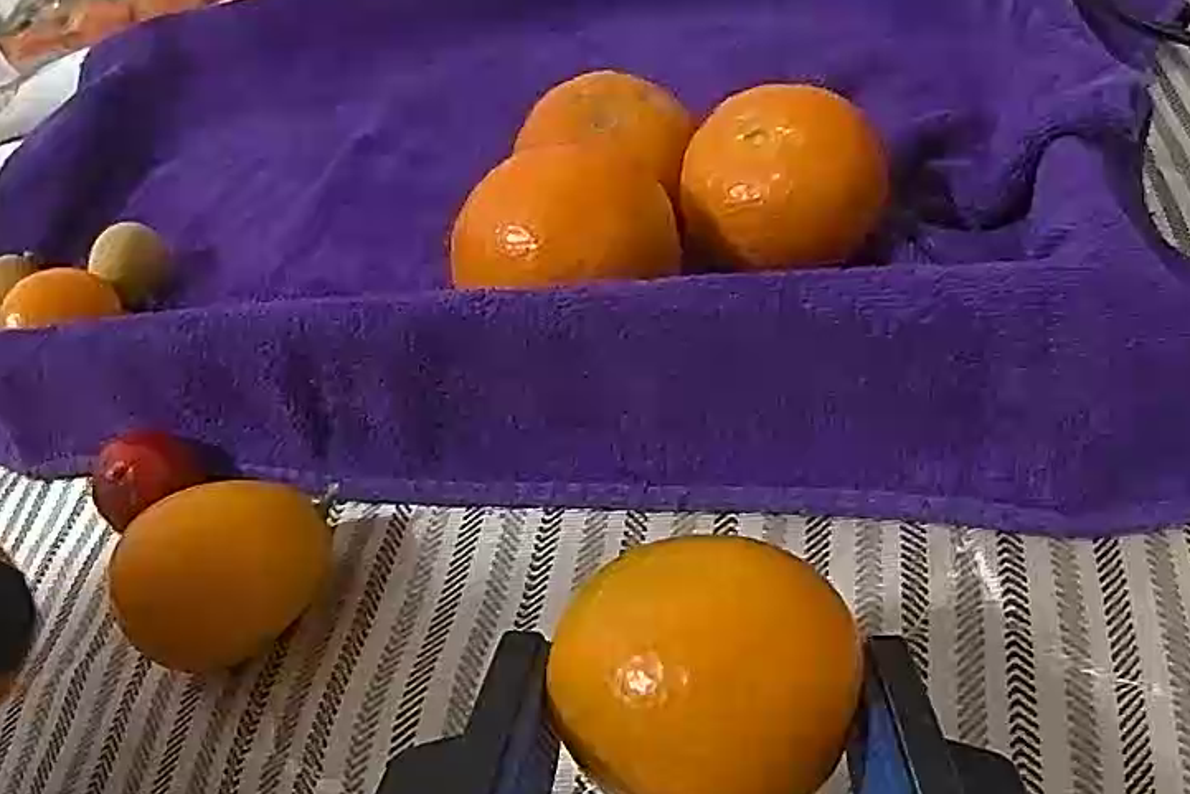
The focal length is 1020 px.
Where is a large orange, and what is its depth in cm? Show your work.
Position in the image: (550, 217)
Opposite edges: (454, 223), (670, 206)
Size in pixels = √((670 - 454)² + (223 - 206)²) = 217 px
Actual size ≈ 4.0 cm
Distance = focal length · actual size / size in pixels = 1020 · 4.0 / 217 = 18.8 cm
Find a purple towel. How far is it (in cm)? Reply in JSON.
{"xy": [1027, 359], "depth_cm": 14.5}
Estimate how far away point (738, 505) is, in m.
0.17
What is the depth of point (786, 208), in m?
0.19
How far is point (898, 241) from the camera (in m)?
0.20
